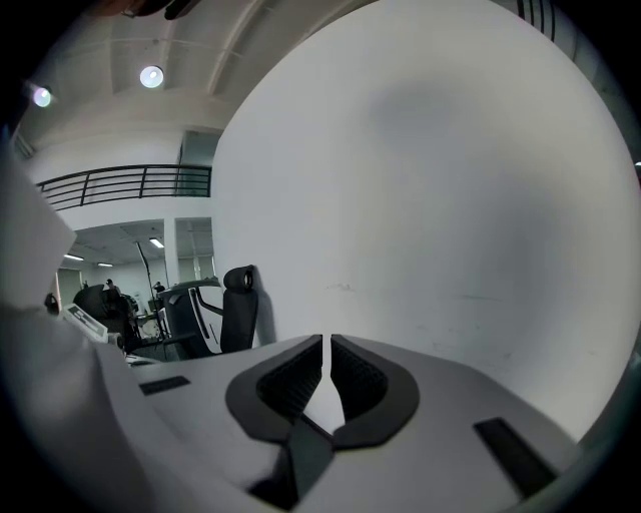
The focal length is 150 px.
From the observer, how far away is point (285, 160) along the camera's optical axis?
52.6cm

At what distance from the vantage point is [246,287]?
2.642ft

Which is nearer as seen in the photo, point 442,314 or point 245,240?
point 442,314

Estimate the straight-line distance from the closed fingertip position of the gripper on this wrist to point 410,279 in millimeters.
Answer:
243

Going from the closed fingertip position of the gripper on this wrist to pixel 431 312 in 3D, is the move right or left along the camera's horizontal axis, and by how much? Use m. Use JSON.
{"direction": "right", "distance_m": 0.212}

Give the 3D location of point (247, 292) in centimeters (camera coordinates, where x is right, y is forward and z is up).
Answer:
(-44.1, 80.4, -18.2)

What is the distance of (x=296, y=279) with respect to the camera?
0.550 metres

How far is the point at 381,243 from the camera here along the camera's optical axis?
0.312m

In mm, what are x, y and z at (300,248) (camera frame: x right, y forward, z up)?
(-81, 514, 40)

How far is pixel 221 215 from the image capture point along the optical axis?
1557 mm

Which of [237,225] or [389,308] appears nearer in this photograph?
[389,308]

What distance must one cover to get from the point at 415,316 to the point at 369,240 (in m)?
0.188

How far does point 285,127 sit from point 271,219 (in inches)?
16.18

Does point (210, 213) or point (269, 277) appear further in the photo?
point (210, 213)

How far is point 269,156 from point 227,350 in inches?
47.79

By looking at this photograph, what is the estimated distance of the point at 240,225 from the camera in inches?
39.29

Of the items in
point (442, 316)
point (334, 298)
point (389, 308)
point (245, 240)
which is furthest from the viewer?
point (245, 240)

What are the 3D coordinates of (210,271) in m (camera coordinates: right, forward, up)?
(-4.351, 4.963, -0.404)

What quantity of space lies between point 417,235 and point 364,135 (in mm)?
269

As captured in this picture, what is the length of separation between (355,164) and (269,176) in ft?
1.550

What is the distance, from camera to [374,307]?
337 millimetres

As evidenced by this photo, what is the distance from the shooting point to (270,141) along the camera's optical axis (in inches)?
23.74

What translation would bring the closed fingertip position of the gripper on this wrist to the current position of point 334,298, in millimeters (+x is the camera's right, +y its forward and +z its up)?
(34, 319, -56)

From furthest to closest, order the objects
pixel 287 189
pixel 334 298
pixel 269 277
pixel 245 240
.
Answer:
pixel 245 240
pixel 269 277
pixel 287 189
pixel 334 298

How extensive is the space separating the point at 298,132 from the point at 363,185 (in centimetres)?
37.4

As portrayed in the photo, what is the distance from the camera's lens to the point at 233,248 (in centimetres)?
120.0

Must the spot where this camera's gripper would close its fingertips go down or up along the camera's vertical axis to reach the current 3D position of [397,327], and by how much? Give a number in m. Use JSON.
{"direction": "down", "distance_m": 0.094}
